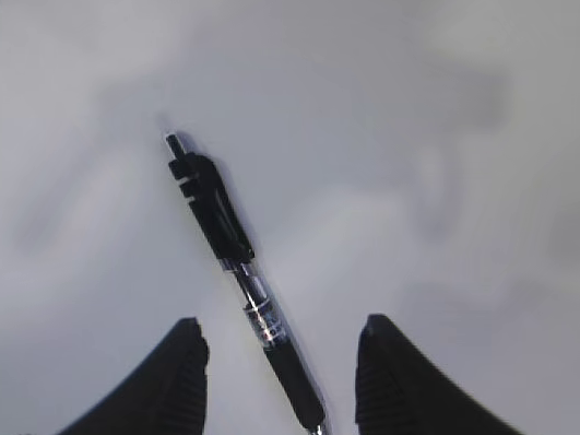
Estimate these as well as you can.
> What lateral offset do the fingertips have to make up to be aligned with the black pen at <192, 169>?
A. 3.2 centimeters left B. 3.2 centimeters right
A
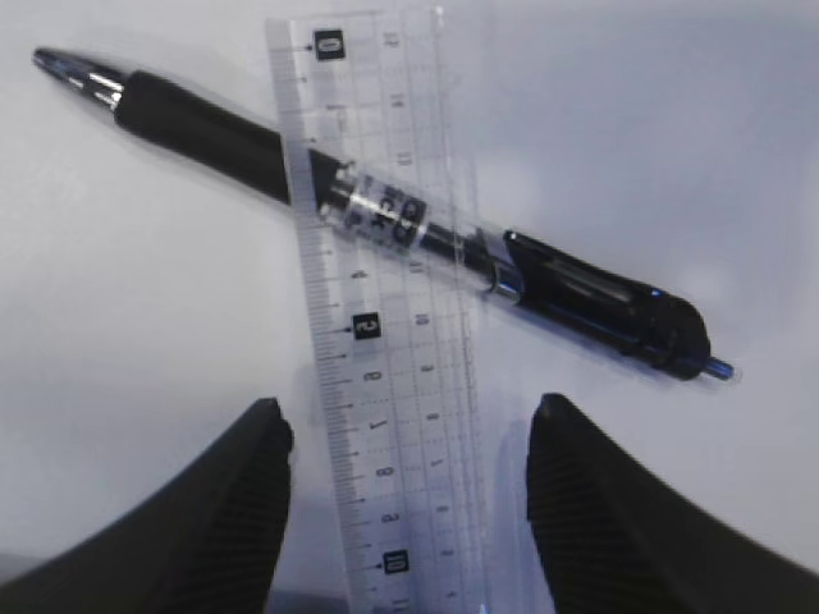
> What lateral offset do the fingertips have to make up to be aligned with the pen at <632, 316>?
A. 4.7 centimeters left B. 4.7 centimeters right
B
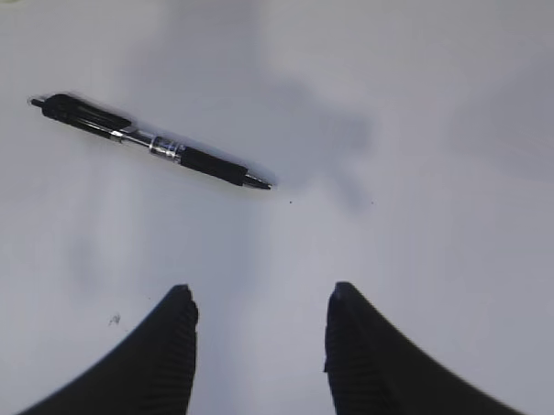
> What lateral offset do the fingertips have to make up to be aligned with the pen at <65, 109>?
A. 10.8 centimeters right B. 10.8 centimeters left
B
